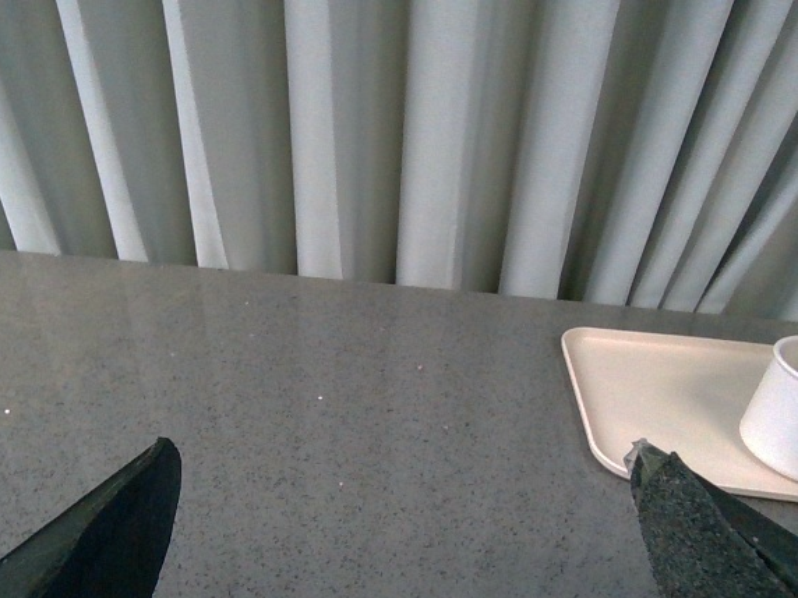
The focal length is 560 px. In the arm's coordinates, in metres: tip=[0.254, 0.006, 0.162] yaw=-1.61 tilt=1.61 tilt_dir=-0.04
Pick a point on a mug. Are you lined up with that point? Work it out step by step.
Mug: pixel (779, 410)
Going straight down, the gripper lands: below the picture
Offset right in the picture ≈ 0.312 m
Offset up in the picture ≈ 0.255 m
Picture right, in the arm's axes = (cos(yaw), sin(yaw)) = (cos(-1.61), sin(-1.61)) = (-0.039, -0.999)
Picture up, in the arm's axes = (-sin(yaw), cos(yaw)) = (0.999, -0.039)
Move = offset right × picture right + offset up × picture up = 0.312 × (-0.039, -0.999) + 0.255 × (0.999, -0.039) = (0.243, -0.322) m
Goal = tip + move = (0.254, 0.006) + (0.243, -0.322) = (0.497, -0.316) m
Length of the move = √(0.243² + (-0.322)²) = 0.403 m
Lined up (within 0.02 m)? 0.403 ≥ 0.02, so no
